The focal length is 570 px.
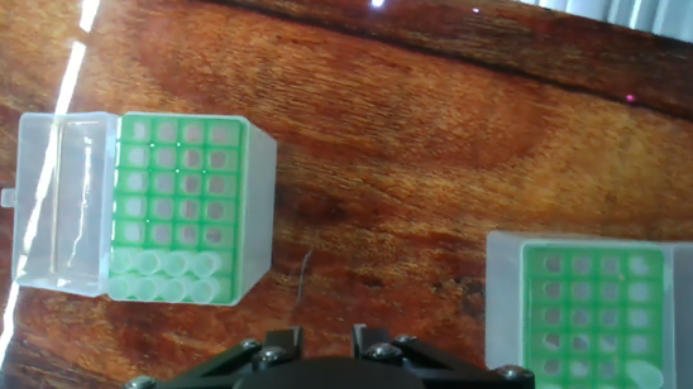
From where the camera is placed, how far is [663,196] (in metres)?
0.498

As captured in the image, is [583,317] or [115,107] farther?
[115,107]

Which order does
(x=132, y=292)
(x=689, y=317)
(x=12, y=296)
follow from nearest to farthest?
(x=132, y=292) < (x=689, y=317) < (x=12, y=296)

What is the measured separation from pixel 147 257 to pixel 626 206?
39.4 centimetres

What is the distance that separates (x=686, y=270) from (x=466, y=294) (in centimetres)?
18.2

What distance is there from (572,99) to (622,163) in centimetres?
7.0

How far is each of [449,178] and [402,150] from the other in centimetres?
4.8

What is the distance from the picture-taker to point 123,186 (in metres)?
0.374

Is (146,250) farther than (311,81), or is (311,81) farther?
(311,81)

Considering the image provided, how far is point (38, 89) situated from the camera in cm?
51.2

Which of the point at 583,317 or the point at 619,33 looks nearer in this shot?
the point at 583,317

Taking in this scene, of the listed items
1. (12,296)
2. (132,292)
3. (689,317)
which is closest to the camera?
(132,292)

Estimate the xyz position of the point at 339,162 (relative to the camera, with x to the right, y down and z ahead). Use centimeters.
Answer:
(-0.6, -2.9, 50.6)

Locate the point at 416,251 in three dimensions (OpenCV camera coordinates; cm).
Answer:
(6.2, 5.1, 50.5)

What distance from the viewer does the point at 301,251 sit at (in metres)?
0.508

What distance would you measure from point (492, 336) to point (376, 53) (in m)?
0.260

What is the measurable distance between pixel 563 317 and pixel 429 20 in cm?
27.4

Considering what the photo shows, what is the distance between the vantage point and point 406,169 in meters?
0.504

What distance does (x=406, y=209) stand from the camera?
0.505 metres

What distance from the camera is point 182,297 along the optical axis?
365 mm

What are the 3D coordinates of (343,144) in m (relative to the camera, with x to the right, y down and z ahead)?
(-0.003, -0.044, 0.505)

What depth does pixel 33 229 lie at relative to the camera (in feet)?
1.416

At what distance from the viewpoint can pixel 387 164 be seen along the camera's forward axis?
19.87 inches
